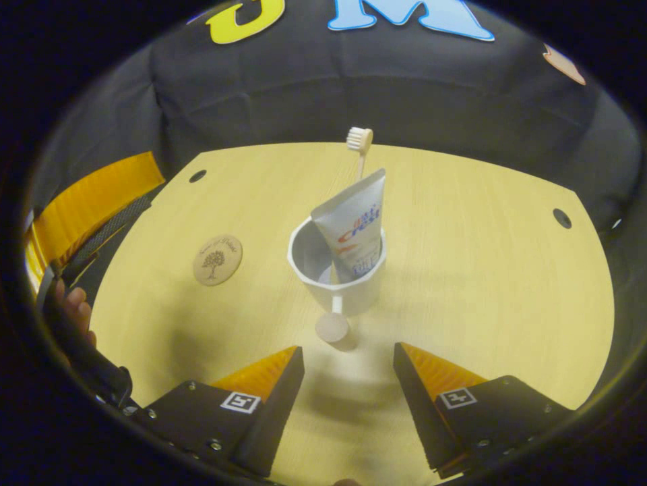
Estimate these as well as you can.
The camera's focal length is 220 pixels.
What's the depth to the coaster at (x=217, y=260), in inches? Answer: Roughly 12.4 inches.
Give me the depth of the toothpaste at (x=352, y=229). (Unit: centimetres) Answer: Roughly 11.3 centimetres.
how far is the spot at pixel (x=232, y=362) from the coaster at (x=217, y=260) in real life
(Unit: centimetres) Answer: Roughly 17.7 centimetres.
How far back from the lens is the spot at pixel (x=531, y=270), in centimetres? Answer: Roughly 19.7 centimetres.
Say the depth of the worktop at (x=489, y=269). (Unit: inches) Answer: Roughly 8.7 inches.
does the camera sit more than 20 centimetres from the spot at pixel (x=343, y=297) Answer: No.
